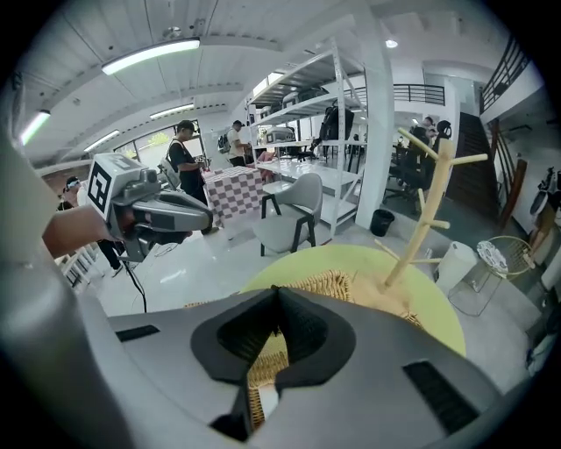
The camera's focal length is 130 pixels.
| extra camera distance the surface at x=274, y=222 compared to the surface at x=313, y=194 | 0.16 m |
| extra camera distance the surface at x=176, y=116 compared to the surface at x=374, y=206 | 2.00 m |
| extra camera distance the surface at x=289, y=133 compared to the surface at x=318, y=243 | 0.39 m |
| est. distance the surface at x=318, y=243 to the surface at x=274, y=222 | 0.66 m |
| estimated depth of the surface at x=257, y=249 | 1.51 m |
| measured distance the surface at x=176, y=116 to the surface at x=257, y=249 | 5.74 m |
